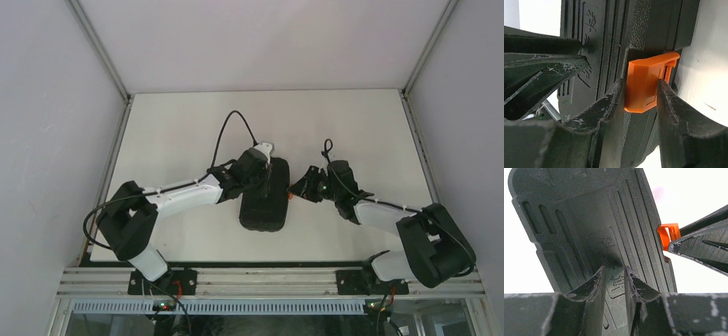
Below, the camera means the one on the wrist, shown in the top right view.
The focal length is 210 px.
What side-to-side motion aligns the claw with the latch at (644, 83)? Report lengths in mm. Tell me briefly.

3 mm right, more or less.

